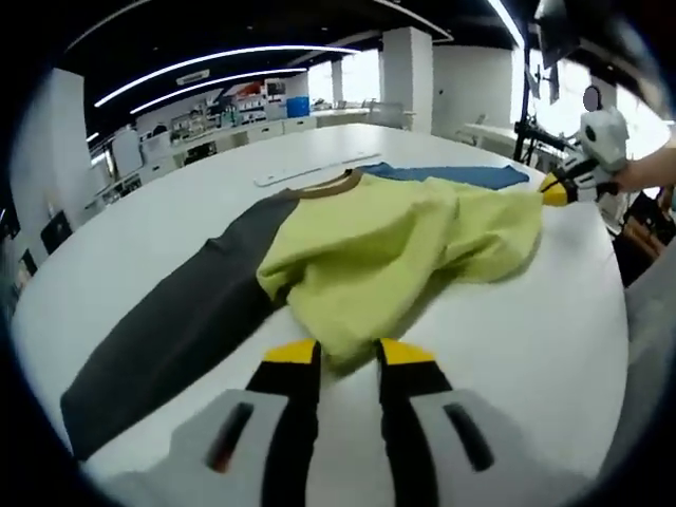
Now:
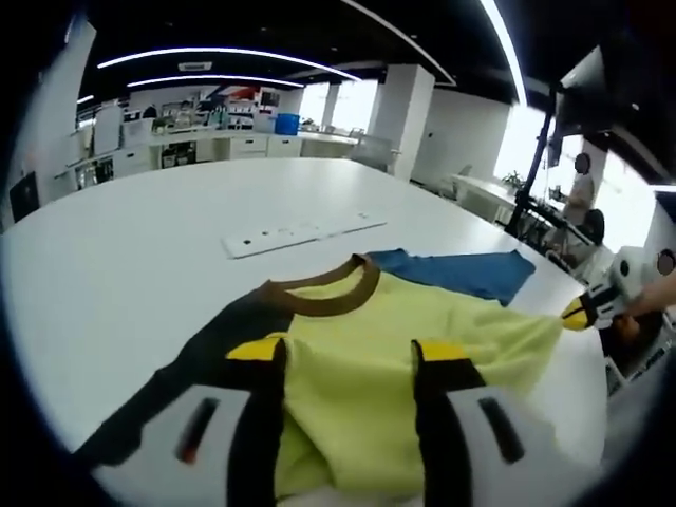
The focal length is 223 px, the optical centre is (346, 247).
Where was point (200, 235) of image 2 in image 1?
[235, 184]
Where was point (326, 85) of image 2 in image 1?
[328, 63]
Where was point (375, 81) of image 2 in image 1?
[375, 50]
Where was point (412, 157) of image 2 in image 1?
[428, 116]
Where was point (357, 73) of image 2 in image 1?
[355, 46]
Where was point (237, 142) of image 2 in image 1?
[253, 132]
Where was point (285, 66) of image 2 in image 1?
[283, 55]
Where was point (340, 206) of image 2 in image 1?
[343, 151]
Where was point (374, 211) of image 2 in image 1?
[371, 150]
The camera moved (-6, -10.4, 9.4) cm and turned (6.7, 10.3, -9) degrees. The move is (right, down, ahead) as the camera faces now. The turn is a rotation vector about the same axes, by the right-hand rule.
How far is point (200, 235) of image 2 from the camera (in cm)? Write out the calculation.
Same point in image 1: (235, 184)
Lens distortion: too large to triangulate
Depth by eye ≈ 27.3 cm
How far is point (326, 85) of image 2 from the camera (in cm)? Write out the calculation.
Same point in image 1: (328, 63)
Lens distortion: too large to triangulate
Depth by eye ≈ 532.8 cm
